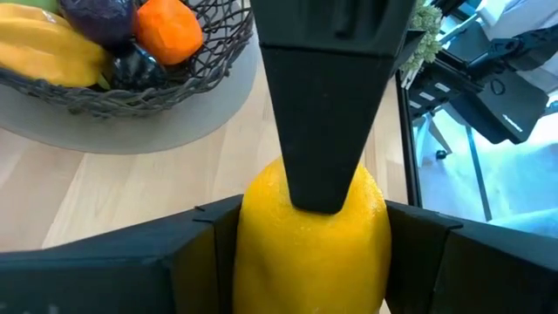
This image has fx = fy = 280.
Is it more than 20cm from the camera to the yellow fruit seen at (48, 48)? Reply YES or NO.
YES
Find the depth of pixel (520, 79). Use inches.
Roughly 57.5in
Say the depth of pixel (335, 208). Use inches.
Roughly 3.0in
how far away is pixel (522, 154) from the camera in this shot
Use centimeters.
Roughly 249.4cm
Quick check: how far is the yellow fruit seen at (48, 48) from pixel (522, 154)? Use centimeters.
Roughly 326.0cm
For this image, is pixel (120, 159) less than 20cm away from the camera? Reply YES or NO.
NO
